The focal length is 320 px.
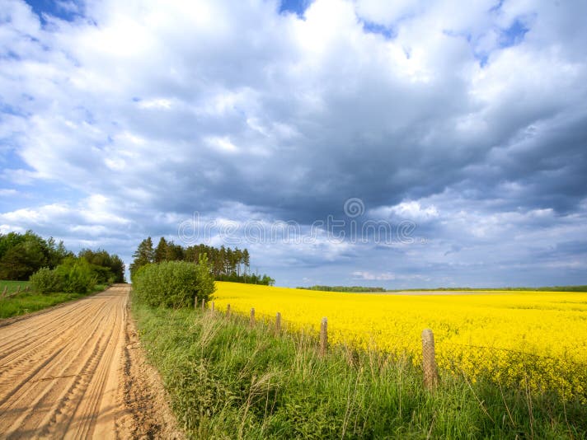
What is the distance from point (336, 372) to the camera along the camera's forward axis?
5476 mm

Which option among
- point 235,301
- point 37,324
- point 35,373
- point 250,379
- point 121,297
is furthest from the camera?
point 121,297

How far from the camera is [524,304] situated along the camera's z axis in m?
25.7

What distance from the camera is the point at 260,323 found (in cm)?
1065

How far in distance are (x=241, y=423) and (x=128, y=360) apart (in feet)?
19.7

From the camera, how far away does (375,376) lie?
4.97m

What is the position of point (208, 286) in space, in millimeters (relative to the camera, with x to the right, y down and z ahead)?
(-5711, 4503, 21838)

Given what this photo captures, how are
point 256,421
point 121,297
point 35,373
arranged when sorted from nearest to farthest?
point 256,421 → point 35,373 → point 121,297

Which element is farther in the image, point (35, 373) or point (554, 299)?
point (554, 299)

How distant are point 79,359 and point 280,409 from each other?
684cm

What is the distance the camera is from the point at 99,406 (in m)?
5.48

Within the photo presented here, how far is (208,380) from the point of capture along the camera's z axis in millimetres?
5134

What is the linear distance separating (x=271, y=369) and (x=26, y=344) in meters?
9.21

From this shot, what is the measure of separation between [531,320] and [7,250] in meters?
92.9

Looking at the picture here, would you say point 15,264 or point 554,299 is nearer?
point 554,299

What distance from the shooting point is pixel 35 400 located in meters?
5.57

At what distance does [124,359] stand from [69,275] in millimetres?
39019

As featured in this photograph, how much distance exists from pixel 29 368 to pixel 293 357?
610 cm

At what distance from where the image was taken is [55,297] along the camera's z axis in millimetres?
30530

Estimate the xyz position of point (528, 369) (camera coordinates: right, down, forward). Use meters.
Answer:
(4.62, 2.96, 6.21)

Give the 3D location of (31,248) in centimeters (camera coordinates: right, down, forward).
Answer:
(-5546, 617, 7007)

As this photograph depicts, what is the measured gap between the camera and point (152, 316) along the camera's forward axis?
14650 millimetres

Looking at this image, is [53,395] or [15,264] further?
[15,264]
